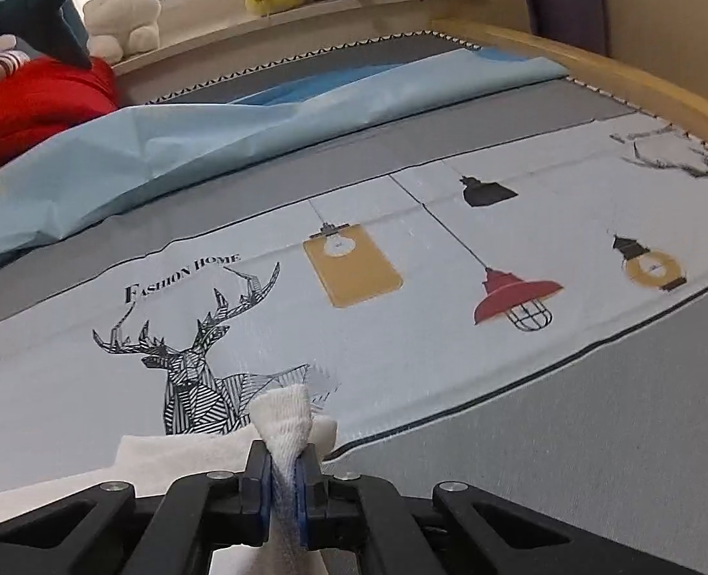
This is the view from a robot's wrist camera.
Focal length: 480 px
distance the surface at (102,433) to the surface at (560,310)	34.7 cm
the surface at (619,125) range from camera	57.9 cm
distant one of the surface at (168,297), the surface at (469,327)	the surface at (168,297)
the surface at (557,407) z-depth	27.0 cm
